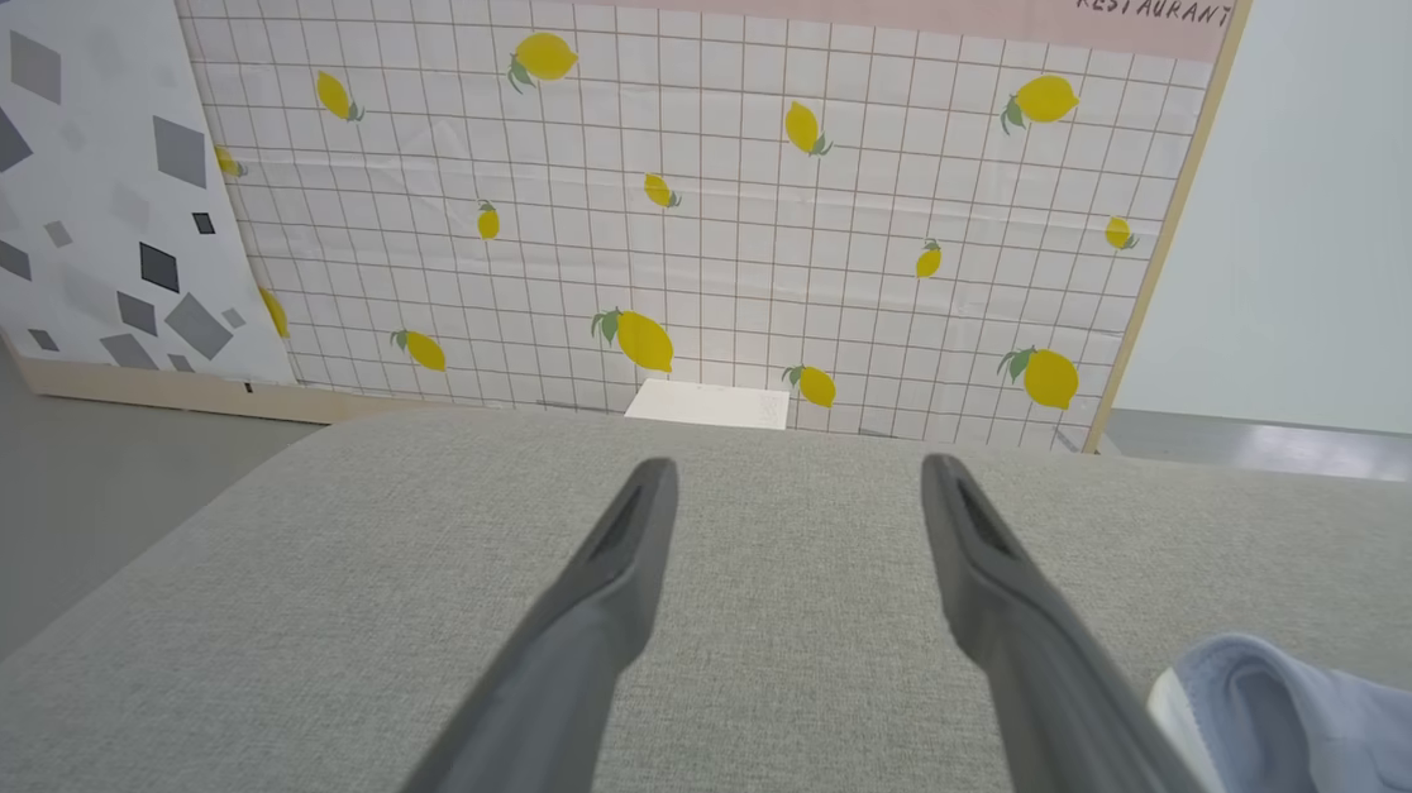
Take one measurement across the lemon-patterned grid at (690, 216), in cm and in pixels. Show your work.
Real size ~ 123.6 cm
Endpoints: (226, 179), (1151, 253)
Apparent size = sqrt((1151 - 226)**2 + (253 - 179)**2) = 928 px
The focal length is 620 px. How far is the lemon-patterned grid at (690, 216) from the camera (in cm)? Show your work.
Distance = focal length * real size / apparent size = 620 * 123.6 / 928 = 82.6 cm
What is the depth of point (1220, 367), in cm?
103.3
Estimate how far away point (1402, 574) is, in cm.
30.2
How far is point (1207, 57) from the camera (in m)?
0.672
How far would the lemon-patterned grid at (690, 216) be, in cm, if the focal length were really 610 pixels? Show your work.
Distance = focal length * real size / apparent size = 610 * 123.6 / 928 = 81.2 cm
